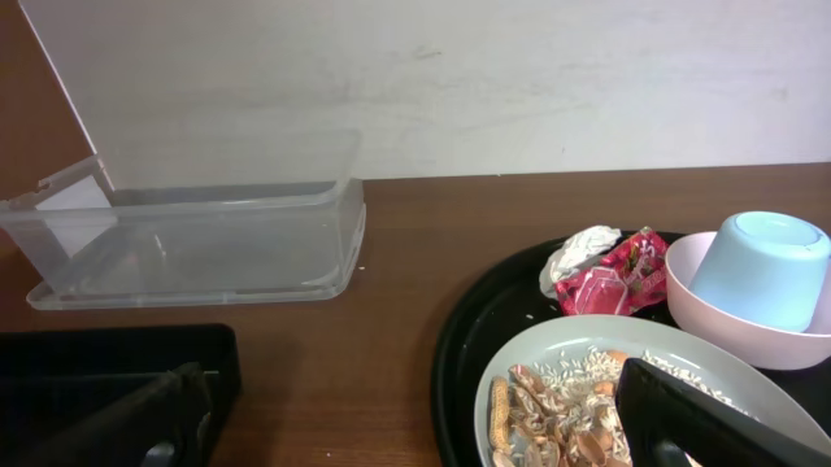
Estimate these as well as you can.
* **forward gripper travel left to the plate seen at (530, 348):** 0.166 meters
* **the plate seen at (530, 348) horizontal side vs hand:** Right
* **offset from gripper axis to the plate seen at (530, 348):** Right by 0.083 meters, down by 0.135 meters
